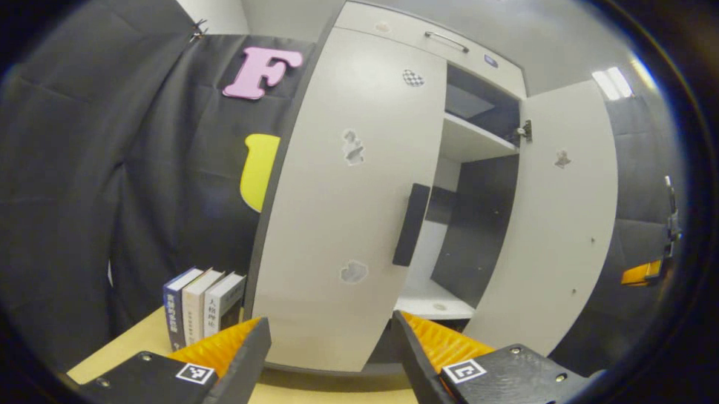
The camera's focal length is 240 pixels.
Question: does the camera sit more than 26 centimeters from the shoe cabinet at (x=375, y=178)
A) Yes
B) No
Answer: A

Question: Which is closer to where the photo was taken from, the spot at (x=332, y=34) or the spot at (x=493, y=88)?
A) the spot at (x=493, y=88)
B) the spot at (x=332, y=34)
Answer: B

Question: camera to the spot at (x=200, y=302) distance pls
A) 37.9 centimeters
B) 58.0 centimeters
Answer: A

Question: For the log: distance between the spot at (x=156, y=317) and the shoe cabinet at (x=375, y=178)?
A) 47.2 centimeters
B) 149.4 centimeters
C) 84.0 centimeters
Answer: C

